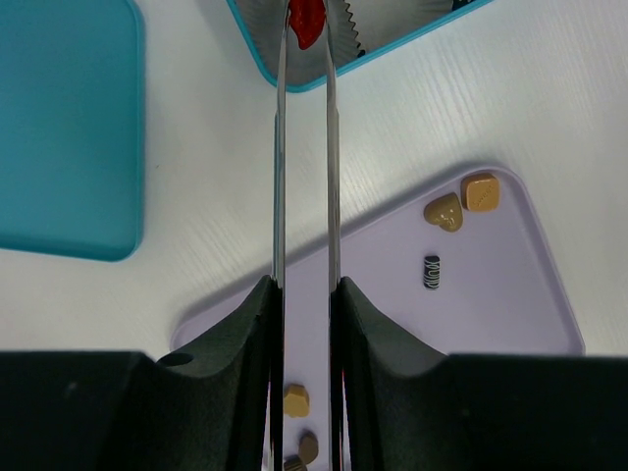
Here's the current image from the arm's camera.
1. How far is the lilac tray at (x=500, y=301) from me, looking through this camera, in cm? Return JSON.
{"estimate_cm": 31.8}
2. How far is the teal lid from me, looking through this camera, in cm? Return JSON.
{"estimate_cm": 24.8}
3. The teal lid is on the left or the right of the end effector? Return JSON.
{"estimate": "left"}
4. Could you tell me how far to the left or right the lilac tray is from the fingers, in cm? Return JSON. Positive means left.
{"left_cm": -15.8}
